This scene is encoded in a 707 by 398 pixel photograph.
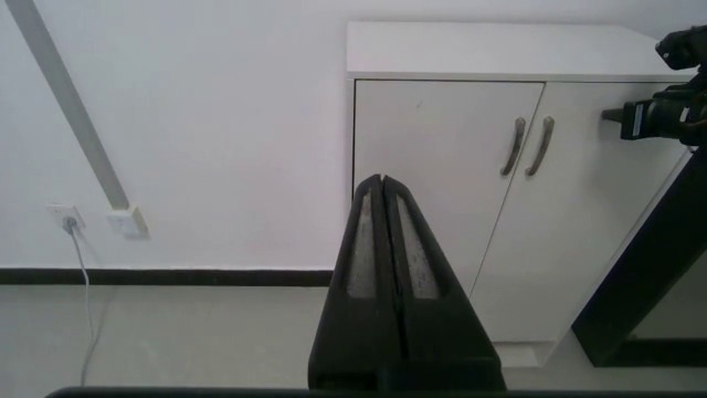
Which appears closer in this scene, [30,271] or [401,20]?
[401,20]

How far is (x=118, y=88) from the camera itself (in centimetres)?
67.7

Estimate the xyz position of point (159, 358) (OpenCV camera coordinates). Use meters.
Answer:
(-0.472, 0.377, 0.881)

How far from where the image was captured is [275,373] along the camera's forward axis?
0.86m

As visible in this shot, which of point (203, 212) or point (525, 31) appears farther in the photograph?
point (203, 212)

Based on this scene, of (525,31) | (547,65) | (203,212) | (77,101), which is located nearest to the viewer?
(547,65)

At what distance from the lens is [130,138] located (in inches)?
29.17

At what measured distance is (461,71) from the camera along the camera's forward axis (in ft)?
1.34

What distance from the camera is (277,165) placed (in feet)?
2.59

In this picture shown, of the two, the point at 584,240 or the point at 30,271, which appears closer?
the point at 584,240

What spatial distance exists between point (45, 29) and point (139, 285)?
26.52 inches

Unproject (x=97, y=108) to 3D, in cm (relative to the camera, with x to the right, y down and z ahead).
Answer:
(-49.7, -18.8, 70.1)

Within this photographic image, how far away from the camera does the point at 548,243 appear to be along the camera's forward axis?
59.3 centimetres

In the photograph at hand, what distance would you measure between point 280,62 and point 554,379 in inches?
37.27

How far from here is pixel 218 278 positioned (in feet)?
3.30

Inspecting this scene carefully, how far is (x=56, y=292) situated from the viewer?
100.6cm

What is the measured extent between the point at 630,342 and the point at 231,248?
976 millimetres

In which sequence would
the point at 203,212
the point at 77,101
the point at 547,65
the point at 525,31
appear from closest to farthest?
the point at 547,65
the point at 525,31
the point at 77,101
the point at 203,212

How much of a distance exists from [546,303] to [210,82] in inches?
30.14

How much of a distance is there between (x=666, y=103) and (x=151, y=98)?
786 mm

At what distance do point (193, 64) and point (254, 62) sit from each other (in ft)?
0.36

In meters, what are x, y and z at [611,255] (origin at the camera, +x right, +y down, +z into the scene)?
(0.440, 0.087, 0.610)

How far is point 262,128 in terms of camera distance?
0.73m
